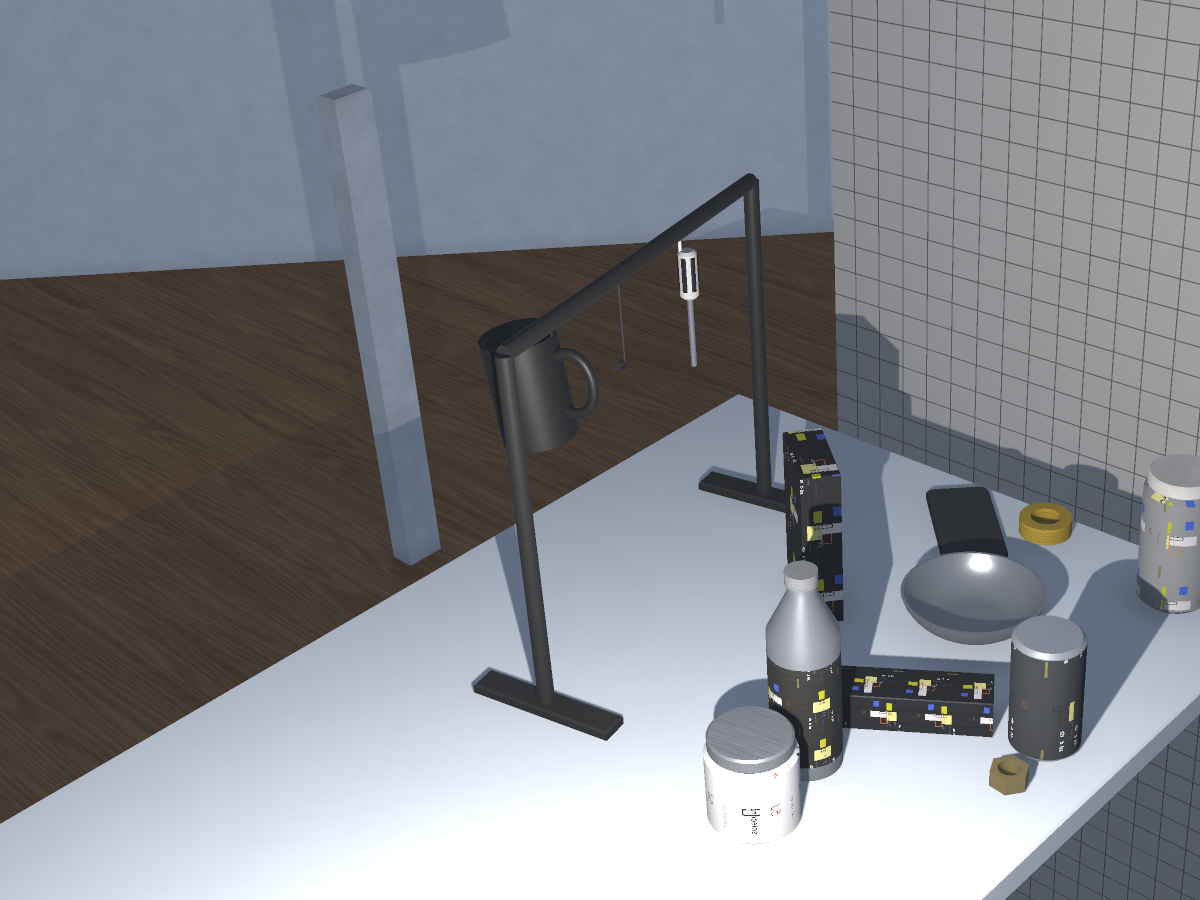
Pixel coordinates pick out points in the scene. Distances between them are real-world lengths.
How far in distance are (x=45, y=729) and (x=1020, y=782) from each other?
2.133 metres

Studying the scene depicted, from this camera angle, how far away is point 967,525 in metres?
1.973

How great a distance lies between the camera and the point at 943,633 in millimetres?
1768

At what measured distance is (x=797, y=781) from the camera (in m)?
1.566

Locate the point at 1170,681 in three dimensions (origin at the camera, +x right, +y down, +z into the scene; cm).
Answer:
(54.7, 22.2, 172.4)

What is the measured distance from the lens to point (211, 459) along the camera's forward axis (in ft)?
13.233

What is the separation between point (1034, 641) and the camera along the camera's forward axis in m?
1.596

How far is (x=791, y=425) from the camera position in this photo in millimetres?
2213

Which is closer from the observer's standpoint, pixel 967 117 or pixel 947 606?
pixel 947 606

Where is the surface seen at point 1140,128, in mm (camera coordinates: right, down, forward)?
(590, -351, 1962)

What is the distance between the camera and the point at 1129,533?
220.5cm

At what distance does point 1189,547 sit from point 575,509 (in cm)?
68.7

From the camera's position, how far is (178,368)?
4.448 m

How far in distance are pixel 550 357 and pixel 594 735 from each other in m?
0.371

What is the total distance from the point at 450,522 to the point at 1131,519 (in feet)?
5.908

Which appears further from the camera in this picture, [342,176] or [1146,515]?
[342,176]
